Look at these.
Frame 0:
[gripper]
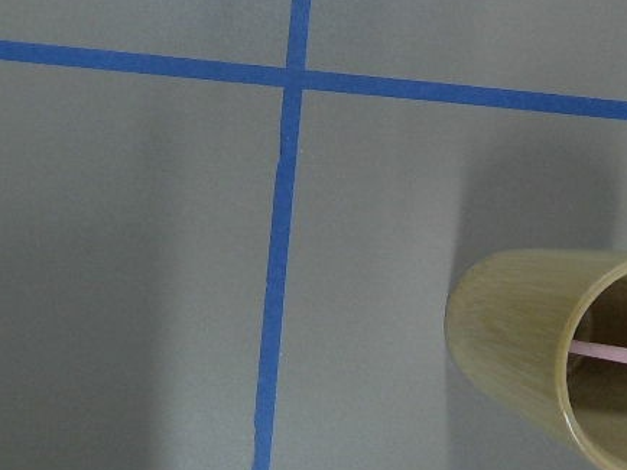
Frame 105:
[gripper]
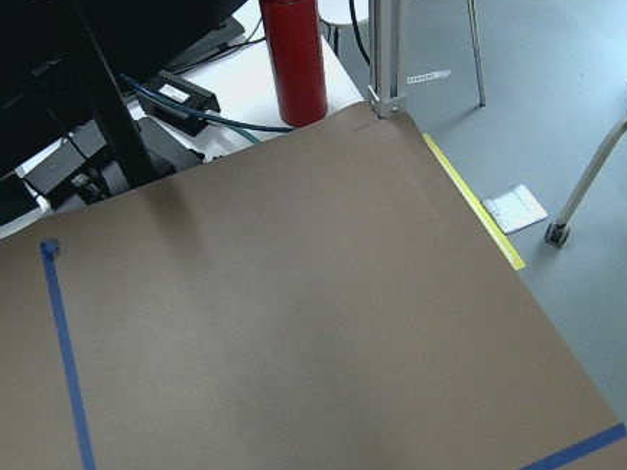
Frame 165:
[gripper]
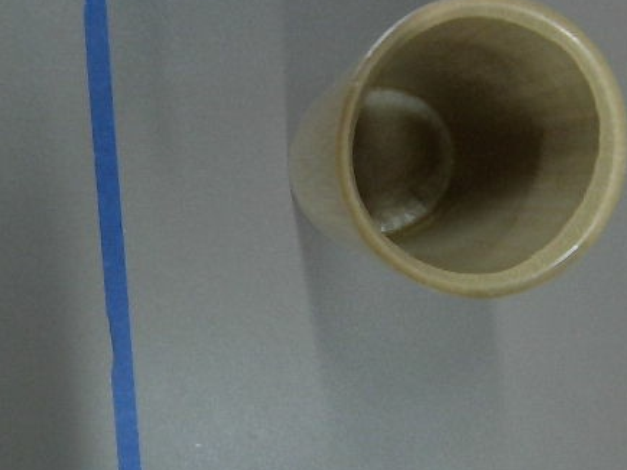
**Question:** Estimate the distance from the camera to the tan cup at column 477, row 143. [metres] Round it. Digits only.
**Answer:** 0.28

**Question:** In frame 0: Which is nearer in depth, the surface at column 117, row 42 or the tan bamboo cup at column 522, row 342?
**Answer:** tan bamboo cup at column 522, row 342

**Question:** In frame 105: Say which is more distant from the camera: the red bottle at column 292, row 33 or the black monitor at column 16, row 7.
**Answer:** red bottle

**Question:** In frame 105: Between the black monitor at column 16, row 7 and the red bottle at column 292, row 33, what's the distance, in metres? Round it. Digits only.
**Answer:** 0.29

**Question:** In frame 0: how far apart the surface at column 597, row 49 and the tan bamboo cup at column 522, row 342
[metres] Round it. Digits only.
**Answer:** 0.19

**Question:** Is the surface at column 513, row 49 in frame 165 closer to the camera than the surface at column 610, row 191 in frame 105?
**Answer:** Yes

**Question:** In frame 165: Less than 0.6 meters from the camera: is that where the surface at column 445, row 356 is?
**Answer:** Yes

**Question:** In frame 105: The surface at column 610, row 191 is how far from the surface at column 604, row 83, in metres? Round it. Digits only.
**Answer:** 0.37

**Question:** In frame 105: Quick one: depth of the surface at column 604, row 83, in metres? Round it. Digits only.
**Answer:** 1.84

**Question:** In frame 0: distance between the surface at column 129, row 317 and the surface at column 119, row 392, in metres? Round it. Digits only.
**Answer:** 0.04

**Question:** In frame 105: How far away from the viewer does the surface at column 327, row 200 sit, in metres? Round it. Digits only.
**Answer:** 0.66

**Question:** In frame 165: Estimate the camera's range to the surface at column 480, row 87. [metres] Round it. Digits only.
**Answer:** 0.25

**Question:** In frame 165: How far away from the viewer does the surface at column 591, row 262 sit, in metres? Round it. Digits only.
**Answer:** 0.33

